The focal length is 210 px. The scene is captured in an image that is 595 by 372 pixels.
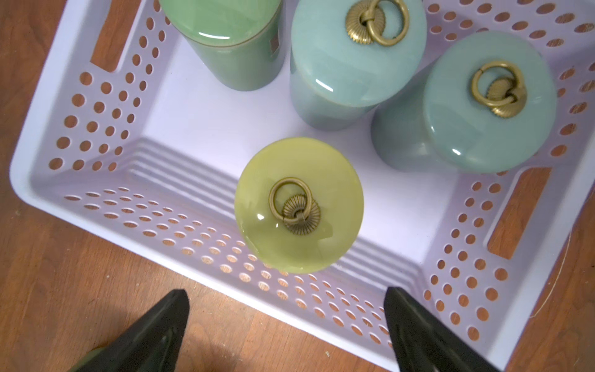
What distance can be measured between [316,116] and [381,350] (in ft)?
0.536

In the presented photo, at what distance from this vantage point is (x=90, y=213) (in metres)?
0.139

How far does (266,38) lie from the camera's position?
0.451 feet

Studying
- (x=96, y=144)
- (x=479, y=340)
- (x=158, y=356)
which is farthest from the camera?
(x=96, y=144)

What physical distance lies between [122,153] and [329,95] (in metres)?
0.192

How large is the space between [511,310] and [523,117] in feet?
0.374

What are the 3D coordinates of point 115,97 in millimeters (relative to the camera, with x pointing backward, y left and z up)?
(-165, 136, 63)

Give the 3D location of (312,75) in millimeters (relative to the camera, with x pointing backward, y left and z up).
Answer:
(-122, -15, 59)

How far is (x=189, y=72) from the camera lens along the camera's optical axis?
204mm

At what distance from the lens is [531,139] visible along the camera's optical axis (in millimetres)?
122

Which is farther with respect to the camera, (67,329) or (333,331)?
(67,329)

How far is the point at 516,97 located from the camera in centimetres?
11.0

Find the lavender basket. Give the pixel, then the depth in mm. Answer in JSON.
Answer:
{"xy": [80, 128], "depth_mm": 149}

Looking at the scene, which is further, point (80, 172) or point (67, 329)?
point (67, 329)

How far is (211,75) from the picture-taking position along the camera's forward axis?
0.205 m

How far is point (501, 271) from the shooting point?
15.0 centimetres

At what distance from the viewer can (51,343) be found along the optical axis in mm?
217

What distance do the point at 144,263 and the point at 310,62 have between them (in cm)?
23.4
